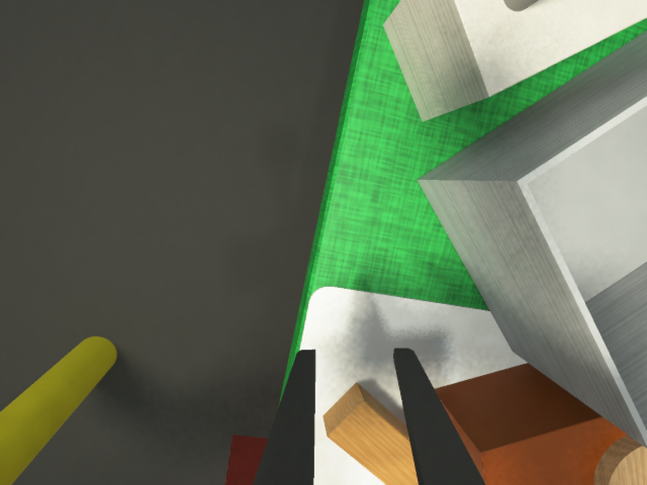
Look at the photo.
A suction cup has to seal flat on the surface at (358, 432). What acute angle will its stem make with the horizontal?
90°
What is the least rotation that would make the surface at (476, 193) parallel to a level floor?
90°
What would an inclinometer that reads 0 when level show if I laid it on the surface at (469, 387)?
90°
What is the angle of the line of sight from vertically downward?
12°
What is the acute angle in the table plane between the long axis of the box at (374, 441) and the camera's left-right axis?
45°
